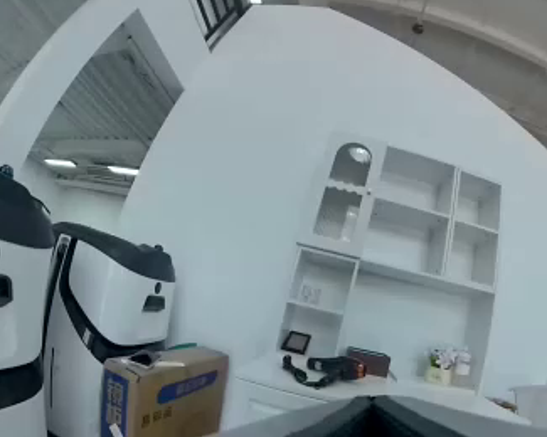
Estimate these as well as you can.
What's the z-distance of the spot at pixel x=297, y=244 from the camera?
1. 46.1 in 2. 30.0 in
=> 1
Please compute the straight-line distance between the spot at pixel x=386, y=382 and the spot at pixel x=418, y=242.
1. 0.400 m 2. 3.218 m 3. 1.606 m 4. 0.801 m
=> 4
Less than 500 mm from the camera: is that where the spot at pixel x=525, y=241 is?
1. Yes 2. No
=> 2
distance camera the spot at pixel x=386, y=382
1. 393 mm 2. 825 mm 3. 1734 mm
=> 2
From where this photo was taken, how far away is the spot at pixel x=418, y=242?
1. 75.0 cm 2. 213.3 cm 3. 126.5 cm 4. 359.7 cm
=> 3
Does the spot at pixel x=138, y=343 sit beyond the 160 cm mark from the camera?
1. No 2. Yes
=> 1
